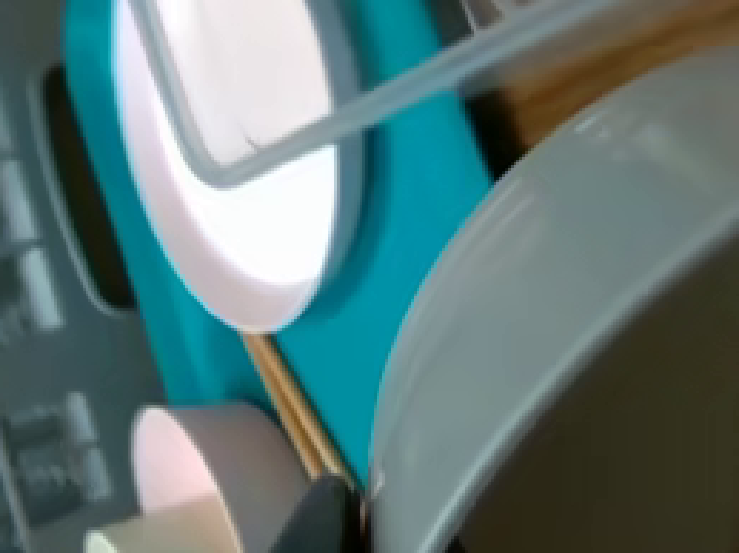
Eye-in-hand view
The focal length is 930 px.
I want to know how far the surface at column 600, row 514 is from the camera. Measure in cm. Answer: 12.5 cm.
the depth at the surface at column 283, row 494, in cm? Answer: 41.7 cm.
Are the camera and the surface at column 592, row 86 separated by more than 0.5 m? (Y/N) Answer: N.
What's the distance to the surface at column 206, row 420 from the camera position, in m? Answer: 0.426 m.
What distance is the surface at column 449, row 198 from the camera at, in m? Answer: 0.299 m.
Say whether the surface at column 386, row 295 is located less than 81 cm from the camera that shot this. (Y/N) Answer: Y.
